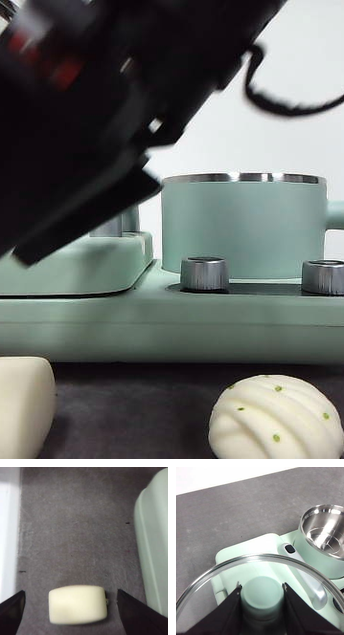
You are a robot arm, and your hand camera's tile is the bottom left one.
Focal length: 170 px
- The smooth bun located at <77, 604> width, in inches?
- 1.5 in
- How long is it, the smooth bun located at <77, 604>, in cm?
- 6.1 cm
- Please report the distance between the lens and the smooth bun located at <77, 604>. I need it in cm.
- 16.2 cm
